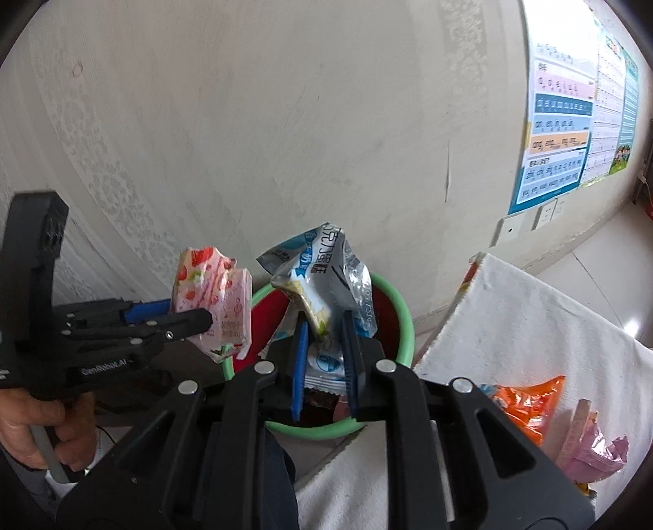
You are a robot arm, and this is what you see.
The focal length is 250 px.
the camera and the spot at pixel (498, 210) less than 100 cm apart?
yes

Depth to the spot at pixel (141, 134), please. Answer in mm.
214 mm

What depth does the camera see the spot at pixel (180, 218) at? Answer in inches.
12.2 in

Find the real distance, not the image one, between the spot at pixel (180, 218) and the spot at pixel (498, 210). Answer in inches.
23.2 in

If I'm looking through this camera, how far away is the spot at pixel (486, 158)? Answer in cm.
34.1 cm

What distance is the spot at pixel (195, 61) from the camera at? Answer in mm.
179 mm

